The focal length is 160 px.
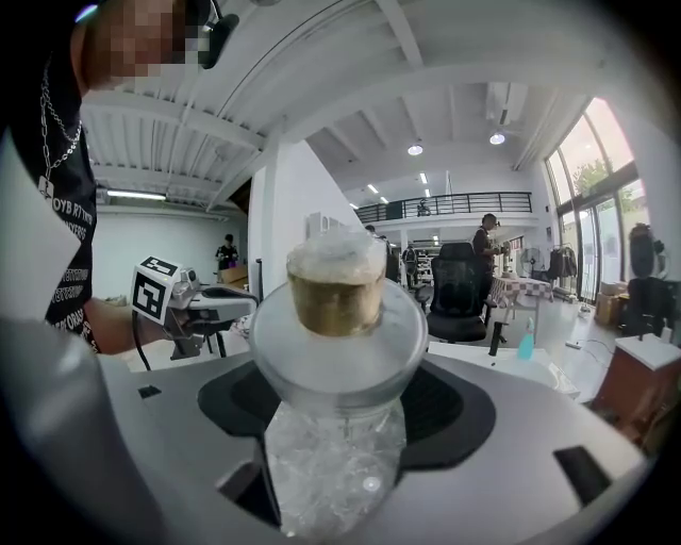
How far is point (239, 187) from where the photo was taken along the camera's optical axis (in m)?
2.645

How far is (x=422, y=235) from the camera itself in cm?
671.2

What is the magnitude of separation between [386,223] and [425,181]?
10.109ft

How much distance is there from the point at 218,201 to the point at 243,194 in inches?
26.76

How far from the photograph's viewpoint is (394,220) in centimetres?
646.5

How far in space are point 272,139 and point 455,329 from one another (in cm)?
263.0

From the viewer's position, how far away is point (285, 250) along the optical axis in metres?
1.576

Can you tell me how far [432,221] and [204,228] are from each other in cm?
751.3

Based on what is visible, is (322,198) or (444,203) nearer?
(322,198)

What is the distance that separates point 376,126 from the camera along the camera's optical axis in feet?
15.058

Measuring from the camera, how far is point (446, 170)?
5313mm

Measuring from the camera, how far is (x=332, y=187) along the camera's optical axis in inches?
145.33

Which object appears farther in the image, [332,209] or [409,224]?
[409,224]

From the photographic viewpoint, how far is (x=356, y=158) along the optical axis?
6402 millimetres

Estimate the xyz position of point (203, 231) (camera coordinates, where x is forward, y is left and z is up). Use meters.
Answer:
(3.338, 3.597, 1.009)

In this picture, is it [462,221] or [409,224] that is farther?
[409,224]

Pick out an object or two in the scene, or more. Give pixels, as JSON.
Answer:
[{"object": "bottle", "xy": [335, 351]}]

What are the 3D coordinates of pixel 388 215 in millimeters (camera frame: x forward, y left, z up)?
(6761, -2041, 2432)
